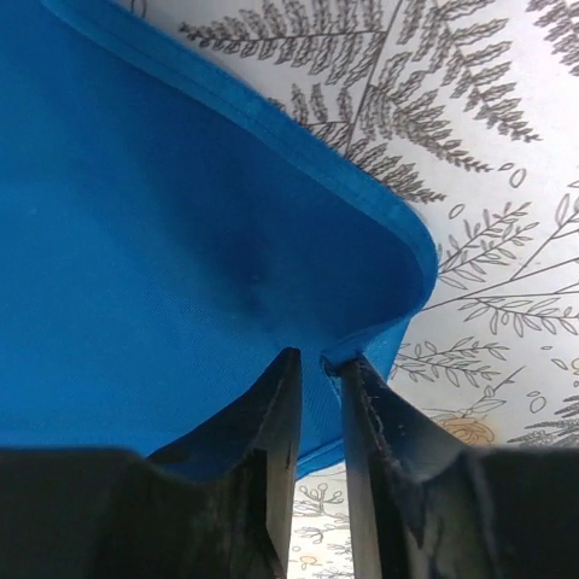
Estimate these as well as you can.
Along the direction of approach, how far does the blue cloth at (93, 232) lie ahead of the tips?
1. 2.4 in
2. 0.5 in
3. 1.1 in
3
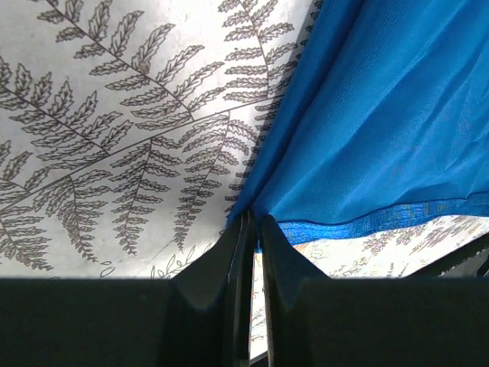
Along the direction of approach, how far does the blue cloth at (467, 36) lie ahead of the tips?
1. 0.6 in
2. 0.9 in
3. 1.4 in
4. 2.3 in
4
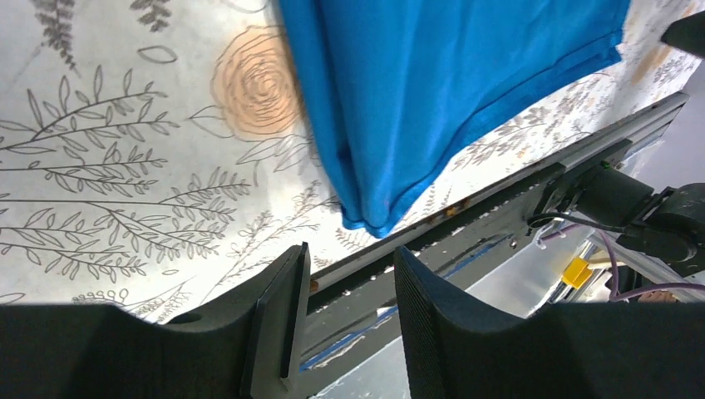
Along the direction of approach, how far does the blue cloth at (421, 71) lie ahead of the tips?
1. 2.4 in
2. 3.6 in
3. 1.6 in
1
